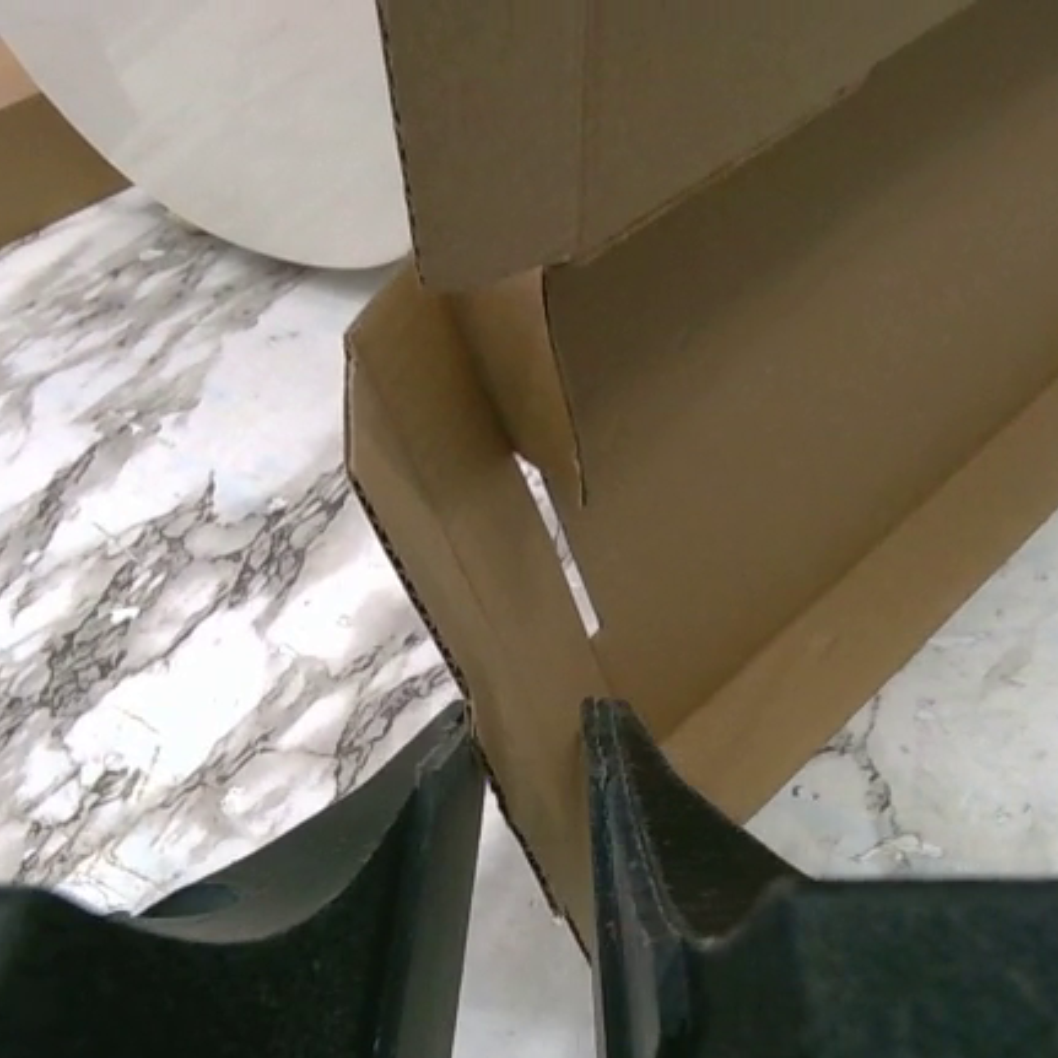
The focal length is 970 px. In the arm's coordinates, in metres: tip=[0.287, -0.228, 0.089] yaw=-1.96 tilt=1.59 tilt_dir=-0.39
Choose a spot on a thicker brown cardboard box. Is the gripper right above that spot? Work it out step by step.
Thicker brown cardboard box: at (801, 379)
Where the gripper would land: (536, 736)
Error right in the image ≈ 0.055 m
Error up in the image ≈ 0.085 m
Image right, in the arm's axes = (cos(yaw), sin(yaw)) = (cos(-1.96), sin(-1.96)) = (-0.379, -0.925)
Image up, in the arm's axes = (-sin(yaw), cos(yaw)) = (0.925, -0.379)
Move = error right * image right + error up * image up = 0.055 * (-0.379, -0.925) + 0.085 * (0.925, -0.379) = (0.058, -0.083) m
Goal = tip + move = (0.287, -0.228) + (0.058, -0.083) = (0.345, -0.311) m
Length of the move = sqrt(0.058^2 + (-0.083)^2) = 0.101 m
Lined up (within 0.02 m)? 0.101 >= 0.02, so no
